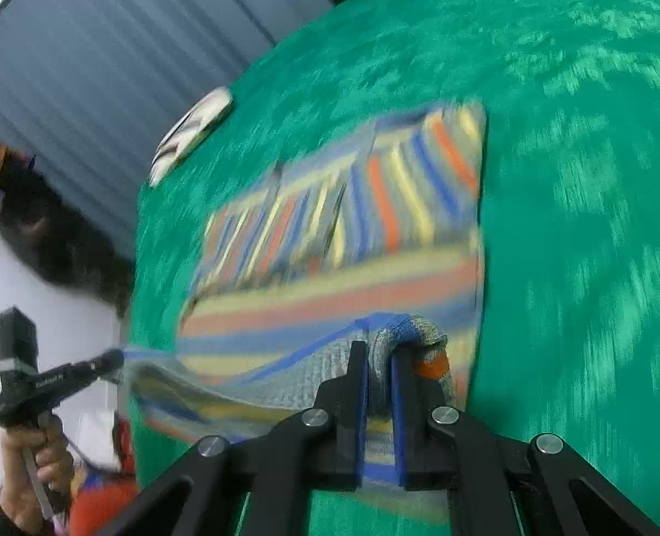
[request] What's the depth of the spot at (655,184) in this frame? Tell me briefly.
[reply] Around 15.4 cm.
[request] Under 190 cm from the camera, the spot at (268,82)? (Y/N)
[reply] Y
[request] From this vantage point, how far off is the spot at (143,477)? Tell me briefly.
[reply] About 31.0 cm.
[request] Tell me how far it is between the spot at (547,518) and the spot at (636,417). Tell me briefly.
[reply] Approximately 14.1 cm.
